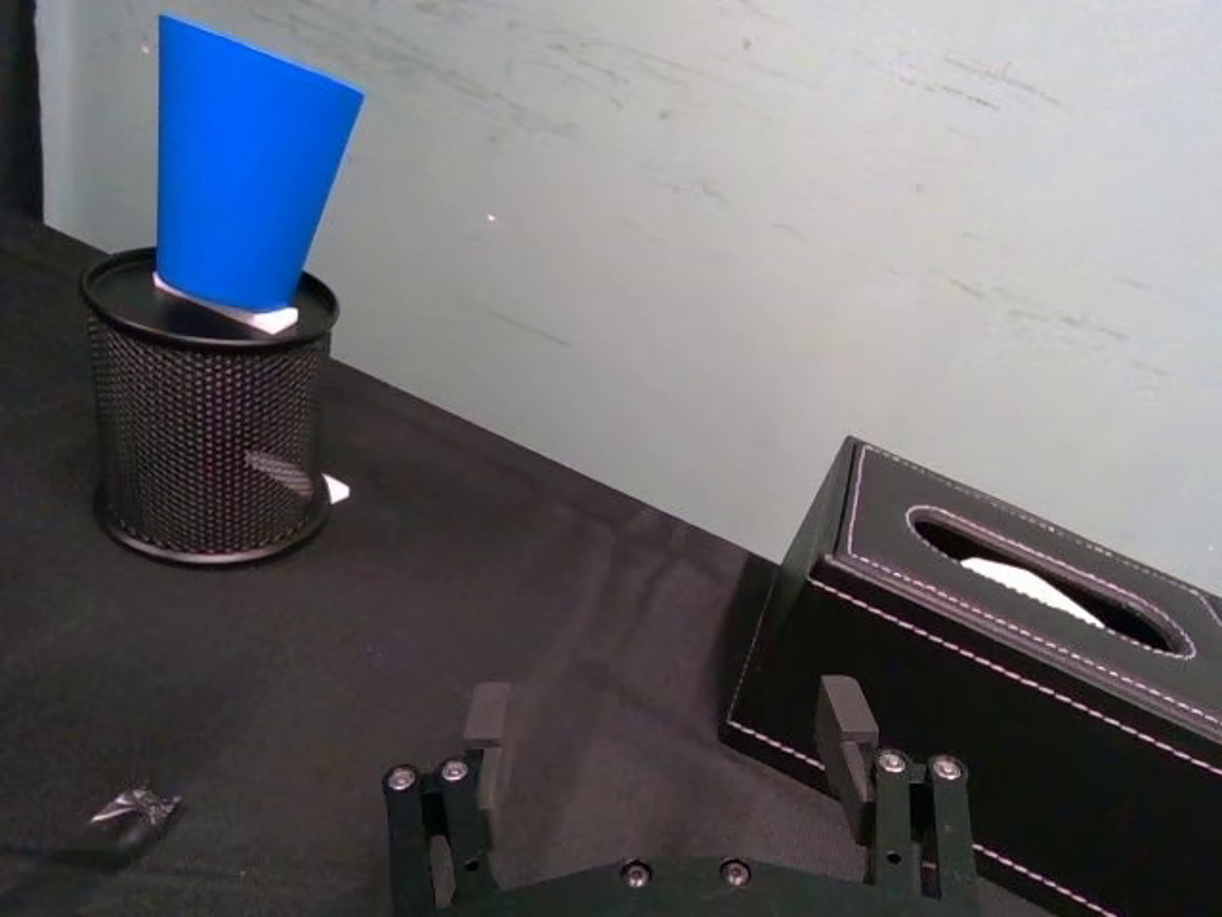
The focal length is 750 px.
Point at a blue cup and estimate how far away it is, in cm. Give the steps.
Position in the image: (256, 125)
Edge pixels: (179, 290), (263, 53)
Apparent size = sqrt((263 - 179)^2 + (290 - 53)^2) = 251 px
Actual size: about 8.3 cm
Depth = focal length * actual size / apparent size = 750 * 8.3 / 251 = 24.8 cm
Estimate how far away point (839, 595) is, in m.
0.256
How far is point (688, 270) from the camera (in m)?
0.673
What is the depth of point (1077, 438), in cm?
62.6
